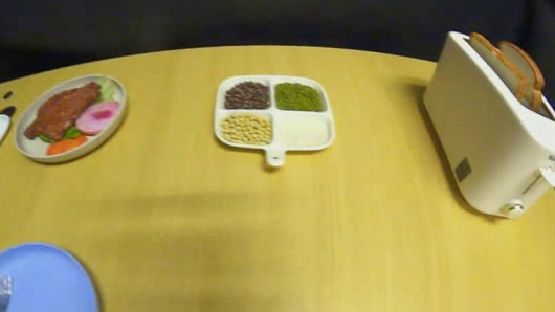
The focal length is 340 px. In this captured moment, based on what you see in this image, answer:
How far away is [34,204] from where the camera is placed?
39.1 centimetres

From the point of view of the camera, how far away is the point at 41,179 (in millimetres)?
423

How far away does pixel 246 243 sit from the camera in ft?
1.180

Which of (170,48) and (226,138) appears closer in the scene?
(226,138)

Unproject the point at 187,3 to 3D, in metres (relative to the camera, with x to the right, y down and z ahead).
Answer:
(-0.133, -0.344, 0.594)

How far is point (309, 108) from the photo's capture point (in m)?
0.489

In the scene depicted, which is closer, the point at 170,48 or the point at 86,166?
the point at 86,166

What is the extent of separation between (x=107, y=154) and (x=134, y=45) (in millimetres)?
343

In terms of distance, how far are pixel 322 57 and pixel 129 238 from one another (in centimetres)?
48.6

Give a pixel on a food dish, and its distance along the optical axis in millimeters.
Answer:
(70, 118), 477 millimeters

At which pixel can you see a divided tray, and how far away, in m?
(274, 117), 0.471 m

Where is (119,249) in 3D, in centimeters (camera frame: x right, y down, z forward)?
(-17.8, 12.1, 34.8)

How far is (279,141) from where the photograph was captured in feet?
1.451

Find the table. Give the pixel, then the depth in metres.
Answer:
(407,289), 0.327 metres

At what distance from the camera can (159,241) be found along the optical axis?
1.174 ft

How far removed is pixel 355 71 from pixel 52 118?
51.6cm

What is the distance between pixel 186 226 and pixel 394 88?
426 mm

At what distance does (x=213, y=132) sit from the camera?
0.476 meters

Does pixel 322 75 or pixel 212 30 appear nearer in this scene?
pixel 322 75

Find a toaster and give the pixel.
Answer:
(496,125)

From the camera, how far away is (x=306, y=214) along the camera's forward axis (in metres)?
0.387
